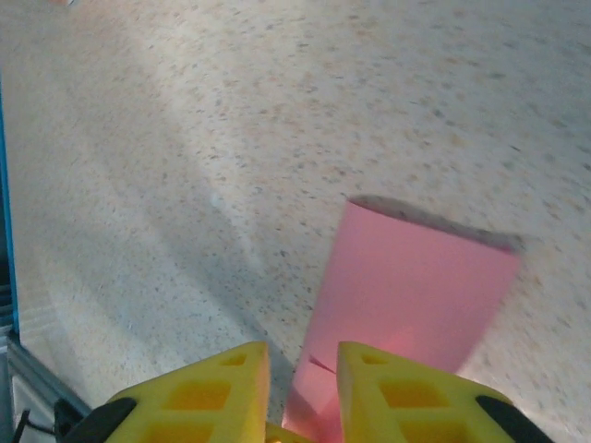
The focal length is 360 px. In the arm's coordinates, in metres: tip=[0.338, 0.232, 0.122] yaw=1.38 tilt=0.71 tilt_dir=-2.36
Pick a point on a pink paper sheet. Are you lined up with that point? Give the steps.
Pink paper sheet: at (413, 291)
Going straight down, the gripper lands at: (428, 277)
Error right in the image ≈ -0.009 m
Error up in the image ≈ -0.008 m
Image right, in the arm's axes = (cos(yaw), sin(yaw)) = (cos(1.38), sin(1.38)) = (0.190, 0.982)
Image up, in the arm's axes = (-sin(yaw), cos(yaw)) = (-0.982, 0.190)
Move = error right × image right + error up × image up = -0.009 × (0.190, 0.982) + (-0.008) × (-0.982, 0.190) = (0.006, -0.010) m
Goal = tip + move = (0.338, 0.232) + (0.006, -0.010) = (0.344, 0.222) m
Distance to move = √(0.006² + (-0.010)²) = 0.012 m
Lined up (within 0.02 m)? 0.012 < 0.02, so yes
